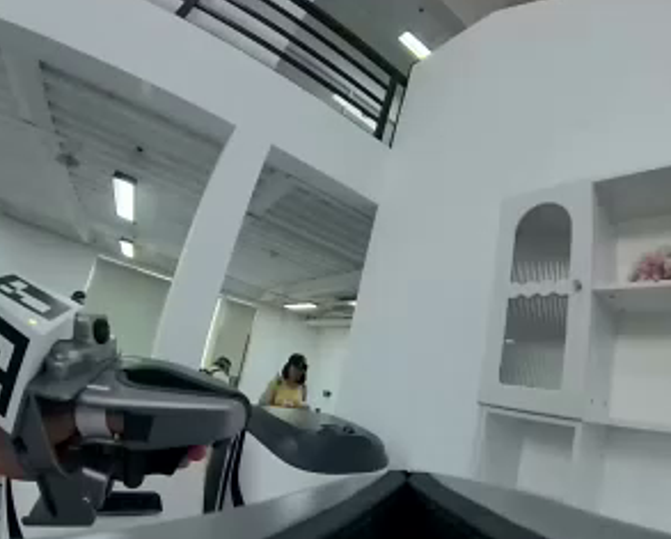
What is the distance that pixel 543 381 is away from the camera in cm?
70.3

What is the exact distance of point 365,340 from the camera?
5.964 ft

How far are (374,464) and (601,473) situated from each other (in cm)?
71.6

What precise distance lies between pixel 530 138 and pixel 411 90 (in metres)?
1.369

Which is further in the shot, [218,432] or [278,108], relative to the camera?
[278,108]

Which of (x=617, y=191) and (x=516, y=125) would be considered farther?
(x=516, y=125)

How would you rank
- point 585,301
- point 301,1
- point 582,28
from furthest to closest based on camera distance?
1. point 301,1
2. point 582,28
3. point 585,301

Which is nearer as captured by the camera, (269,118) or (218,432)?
(218,432)

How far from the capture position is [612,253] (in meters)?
0.805

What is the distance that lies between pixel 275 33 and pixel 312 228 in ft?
5.042

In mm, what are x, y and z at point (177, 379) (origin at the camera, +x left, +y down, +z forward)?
(112, 74, 232)

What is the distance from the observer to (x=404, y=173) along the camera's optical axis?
2.057m

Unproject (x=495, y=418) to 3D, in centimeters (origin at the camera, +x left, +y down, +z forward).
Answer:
(-44.1, 41.8, 84.2)

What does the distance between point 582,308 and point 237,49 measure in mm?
2070

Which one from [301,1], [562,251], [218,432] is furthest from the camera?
[301,1]

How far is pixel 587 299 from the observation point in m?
0.676

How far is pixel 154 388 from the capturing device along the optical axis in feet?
0.681

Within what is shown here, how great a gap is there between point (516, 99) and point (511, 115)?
0.341ft

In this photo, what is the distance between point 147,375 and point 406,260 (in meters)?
1.593

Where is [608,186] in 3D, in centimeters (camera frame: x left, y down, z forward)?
(-72.3, -24.7, 75.4)

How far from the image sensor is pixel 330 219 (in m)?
2.792

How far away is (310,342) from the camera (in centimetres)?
596.3

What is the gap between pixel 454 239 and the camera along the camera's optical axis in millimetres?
1485
